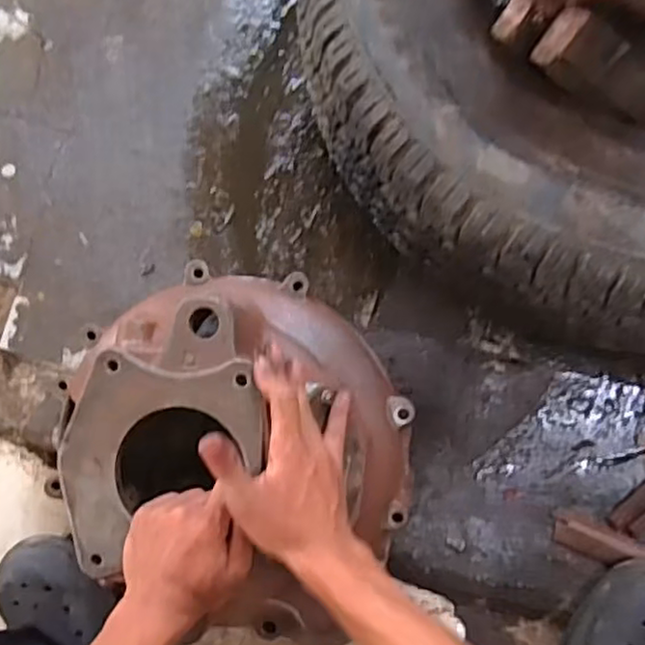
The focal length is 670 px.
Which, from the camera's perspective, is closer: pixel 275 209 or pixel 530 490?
pixel 530 490

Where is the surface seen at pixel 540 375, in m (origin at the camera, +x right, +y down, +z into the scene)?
(0.215, 0.061, 0.702)

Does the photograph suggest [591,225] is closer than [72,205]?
Yes

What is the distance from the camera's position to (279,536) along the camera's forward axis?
17.35 inches

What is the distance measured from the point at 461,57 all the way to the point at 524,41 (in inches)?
1.87

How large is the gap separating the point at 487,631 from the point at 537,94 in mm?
491

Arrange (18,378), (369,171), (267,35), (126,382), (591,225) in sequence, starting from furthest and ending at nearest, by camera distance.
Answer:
(267,35) > (18,378) > (369,171) > (591,225) > (126,382)

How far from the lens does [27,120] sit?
31.83 inches

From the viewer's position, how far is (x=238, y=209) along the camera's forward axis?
761 millimetres

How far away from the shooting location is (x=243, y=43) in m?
0.818

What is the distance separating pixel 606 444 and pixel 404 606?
35.1 centimetres

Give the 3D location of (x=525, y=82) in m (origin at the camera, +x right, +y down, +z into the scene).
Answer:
(0.164, -0.190, 0.636)

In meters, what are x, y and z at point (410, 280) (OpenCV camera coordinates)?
(0.087, -0.036, 0.733)

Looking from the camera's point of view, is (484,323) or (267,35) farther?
(267,35)

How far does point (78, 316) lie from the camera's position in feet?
2.421

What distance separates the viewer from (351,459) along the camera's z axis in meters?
0.567

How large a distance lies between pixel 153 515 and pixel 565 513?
406mm

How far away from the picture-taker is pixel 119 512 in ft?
1.641

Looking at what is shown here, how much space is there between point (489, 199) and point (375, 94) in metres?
0.127

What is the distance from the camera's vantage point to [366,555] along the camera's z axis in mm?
452

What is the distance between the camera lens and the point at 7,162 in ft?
2.611

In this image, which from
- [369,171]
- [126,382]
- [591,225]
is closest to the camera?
[126,382]

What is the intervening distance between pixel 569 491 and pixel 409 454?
0.519 ft
